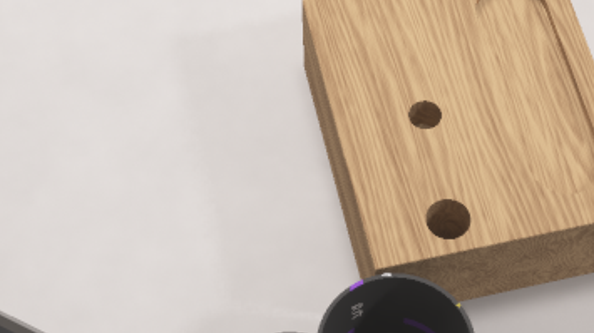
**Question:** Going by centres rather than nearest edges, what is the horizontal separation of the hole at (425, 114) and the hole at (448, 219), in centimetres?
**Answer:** about 6.9 cm

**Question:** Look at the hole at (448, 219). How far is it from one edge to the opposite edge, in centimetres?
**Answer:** about 2.5 cm

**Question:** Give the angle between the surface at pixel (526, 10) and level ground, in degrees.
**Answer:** about 0°

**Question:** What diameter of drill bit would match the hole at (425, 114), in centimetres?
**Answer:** about 1.9 cm

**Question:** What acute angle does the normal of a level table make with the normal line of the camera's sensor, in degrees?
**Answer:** about 29°

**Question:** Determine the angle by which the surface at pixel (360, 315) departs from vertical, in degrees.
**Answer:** about 6°

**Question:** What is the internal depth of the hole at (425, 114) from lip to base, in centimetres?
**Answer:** about 2.6 cm

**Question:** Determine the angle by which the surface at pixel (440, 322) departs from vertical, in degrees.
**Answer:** about 5°

